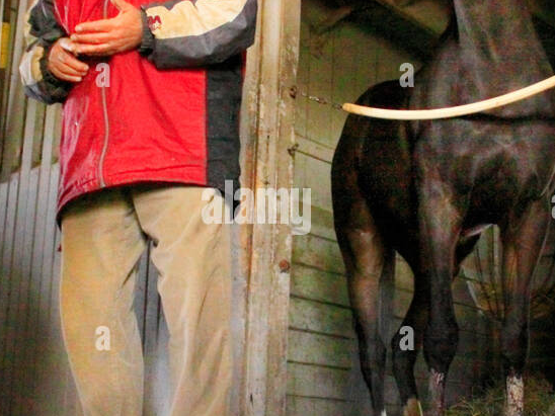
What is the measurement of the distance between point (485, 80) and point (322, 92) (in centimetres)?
307

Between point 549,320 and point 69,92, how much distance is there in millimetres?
5555

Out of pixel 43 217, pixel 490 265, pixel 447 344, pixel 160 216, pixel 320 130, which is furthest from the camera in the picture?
pixel 490 265

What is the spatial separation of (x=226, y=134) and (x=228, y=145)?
0.03 metres

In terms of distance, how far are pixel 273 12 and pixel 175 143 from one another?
1168 mm

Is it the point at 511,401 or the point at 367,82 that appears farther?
the point at 367,82

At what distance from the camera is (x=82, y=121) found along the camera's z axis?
96.5 inches

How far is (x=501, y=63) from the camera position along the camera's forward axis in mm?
3029

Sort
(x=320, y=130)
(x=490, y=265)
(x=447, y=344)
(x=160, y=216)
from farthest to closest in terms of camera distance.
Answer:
(x=490, y=265) → (x=320, y=130) → (x=447, y=344) → (x=160, y=216)

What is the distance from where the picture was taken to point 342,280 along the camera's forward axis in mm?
5491

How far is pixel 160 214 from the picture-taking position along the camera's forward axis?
233cm

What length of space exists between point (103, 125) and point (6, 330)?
1820mm

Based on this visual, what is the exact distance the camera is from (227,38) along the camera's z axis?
234 centimetres

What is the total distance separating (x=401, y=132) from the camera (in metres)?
3.55

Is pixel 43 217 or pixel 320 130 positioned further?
pixel 320 130

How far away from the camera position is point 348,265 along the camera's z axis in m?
4.20

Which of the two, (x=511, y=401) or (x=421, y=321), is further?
(x=421, y=321)

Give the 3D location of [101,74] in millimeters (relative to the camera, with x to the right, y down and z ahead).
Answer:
(-465, -352, 2437)

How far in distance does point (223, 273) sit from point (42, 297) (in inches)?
65.1

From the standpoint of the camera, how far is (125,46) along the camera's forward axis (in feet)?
7.61

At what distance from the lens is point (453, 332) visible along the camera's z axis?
2903 mm

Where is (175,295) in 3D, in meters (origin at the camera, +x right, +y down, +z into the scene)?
(-0.26, 0.22, 2.29)

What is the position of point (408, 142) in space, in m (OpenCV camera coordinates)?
(0.48, -0.24, 3.41)
